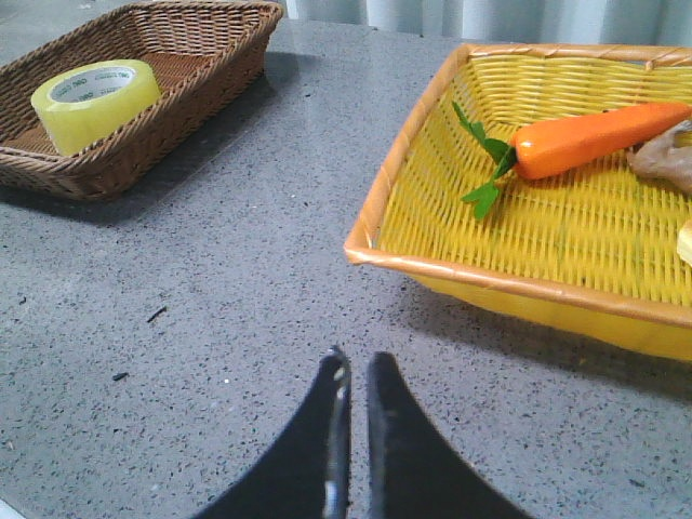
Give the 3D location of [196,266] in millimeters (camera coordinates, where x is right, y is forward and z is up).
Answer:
(-112, 386, -13)

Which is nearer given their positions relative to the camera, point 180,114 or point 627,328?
point 627,328

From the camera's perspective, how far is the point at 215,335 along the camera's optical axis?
0.334m

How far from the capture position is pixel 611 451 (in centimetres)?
25.6

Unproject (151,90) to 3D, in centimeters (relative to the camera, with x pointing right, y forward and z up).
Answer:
(-18.6, 49.8, 14.8)

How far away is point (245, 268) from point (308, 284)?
5.1 centimetres

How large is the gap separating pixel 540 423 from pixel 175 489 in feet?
0.607

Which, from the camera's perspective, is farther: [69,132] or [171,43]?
[171,43]

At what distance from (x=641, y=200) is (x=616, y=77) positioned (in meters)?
0.112

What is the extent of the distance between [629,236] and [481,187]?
102mm

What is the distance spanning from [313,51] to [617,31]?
1.157 feet

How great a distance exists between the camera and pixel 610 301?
0.233 meters

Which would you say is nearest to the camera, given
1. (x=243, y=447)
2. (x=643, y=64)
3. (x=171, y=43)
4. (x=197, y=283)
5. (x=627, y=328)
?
(x=627, y=328)

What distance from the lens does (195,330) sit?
0.339m

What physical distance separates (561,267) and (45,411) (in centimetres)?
32.0

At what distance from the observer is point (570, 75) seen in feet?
1.430

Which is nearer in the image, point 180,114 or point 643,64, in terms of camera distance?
point 643,64

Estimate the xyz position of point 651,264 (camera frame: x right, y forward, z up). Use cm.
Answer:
(18.7, 33.1, -1.0)

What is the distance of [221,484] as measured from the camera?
0.862 ft

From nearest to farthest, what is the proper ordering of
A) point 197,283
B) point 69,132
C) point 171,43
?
1. point 197,283
2. point 69,132
3. point 171,43

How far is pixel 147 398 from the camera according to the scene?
0.999 feet

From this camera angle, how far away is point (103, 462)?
0.913 feet

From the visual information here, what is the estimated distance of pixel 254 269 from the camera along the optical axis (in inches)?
14.80
